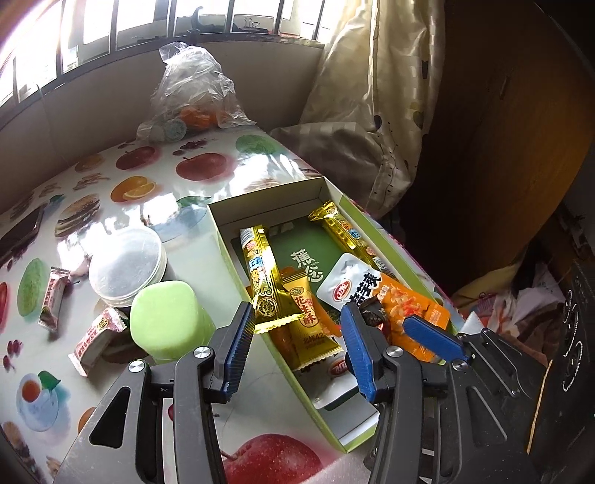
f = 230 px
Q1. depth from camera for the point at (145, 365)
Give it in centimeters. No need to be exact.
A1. approximately 6 centimeters

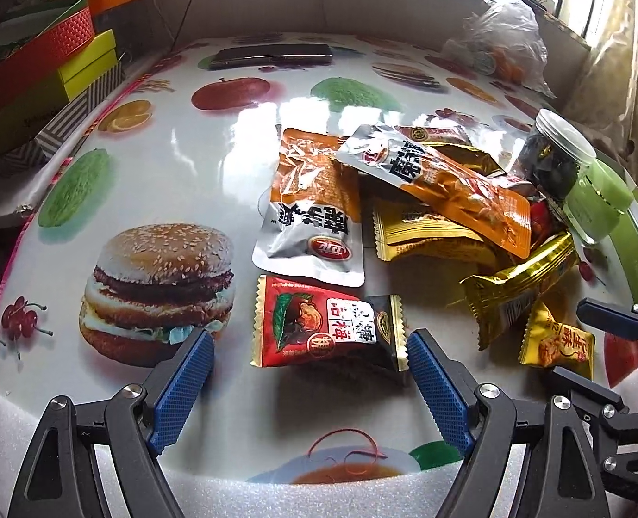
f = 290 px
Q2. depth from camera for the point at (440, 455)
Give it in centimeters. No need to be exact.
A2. approximately 10 centimeters

